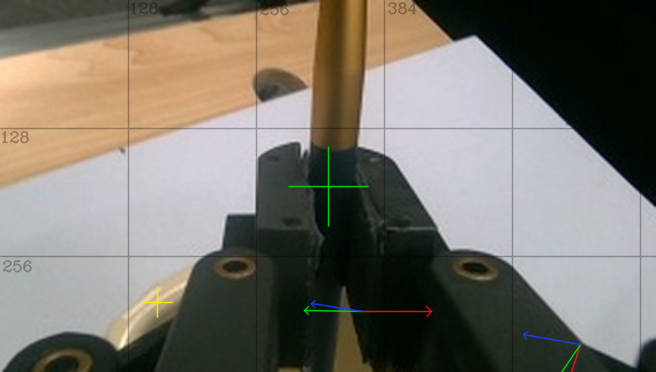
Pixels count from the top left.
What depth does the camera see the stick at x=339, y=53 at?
The depth is 8.7 cm.
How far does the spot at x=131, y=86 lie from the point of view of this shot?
Roughly 32.7 cm from the viewpoint.
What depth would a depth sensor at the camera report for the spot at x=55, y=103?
Looks like 29.3 cm.
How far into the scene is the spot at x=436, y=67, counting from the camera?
Around 46.7 cm.
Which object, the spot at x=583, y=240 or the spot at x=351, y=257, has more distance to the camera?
The spot at x=583, y=240, I'd say.
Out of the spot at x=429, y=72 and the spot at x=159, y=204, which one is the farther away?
The more distant is the spot at x=429, y=72.
